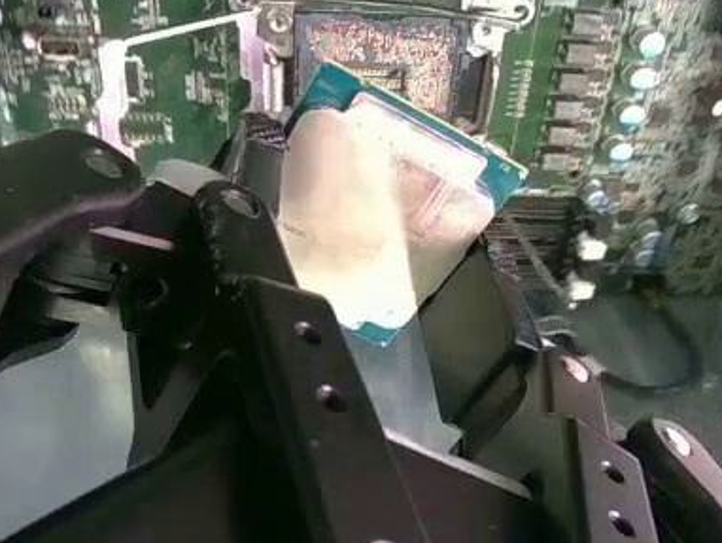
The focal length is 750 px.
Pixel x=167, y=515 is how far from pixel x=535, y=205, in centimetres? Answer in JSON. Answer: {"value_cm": 25}
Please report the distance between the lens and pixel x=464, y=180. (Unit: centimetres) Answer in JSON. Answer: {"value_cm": 14}
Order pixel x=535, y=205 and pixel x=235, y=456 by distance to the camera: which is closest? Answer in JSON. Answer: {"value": "pixel x=235, y=456"}
